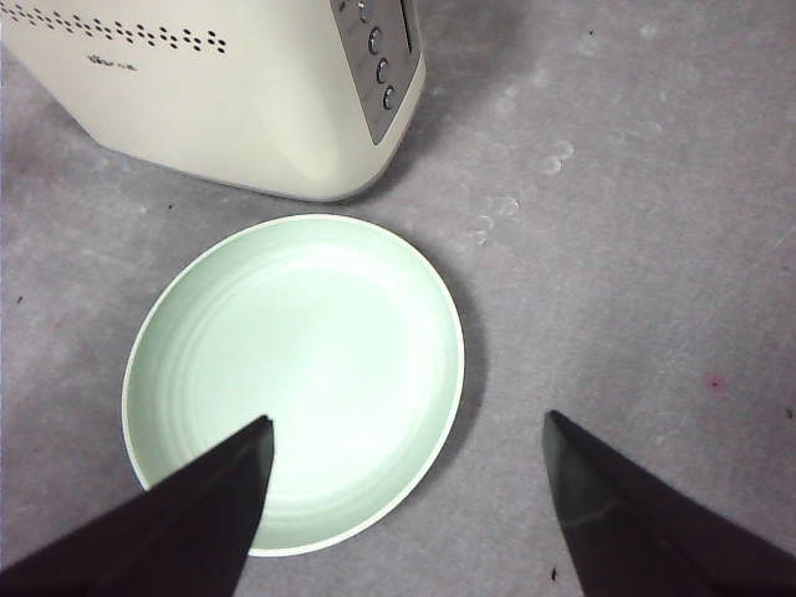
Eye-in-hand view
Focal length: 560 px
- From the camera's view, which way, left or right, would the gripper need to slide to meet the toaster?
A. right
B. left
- B. left
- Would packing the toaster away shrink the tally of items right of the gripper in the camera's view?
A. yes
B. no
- B. no
